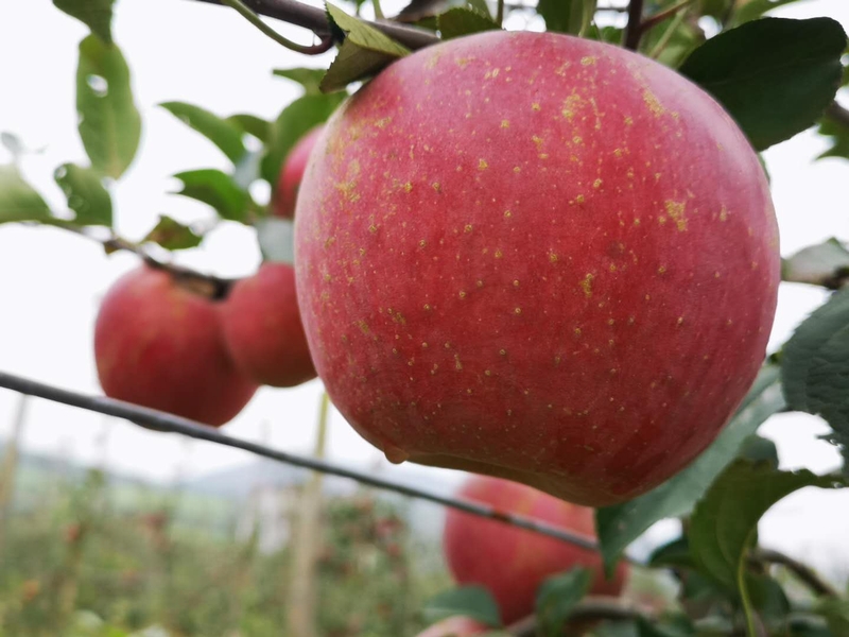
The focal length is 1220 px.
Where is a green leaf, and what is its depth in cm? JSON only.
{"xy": [691, 476], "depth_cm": 25.9}
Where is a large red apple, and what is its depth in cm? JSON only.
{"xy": [537, 264], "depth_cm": 21.2}
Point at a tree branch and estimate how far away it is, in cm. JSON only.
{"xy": [798, 571], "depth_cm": 34.2}
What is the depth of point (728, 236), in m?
0.22
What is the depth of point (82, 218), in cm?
31.8
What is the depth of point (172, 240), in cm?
33.8
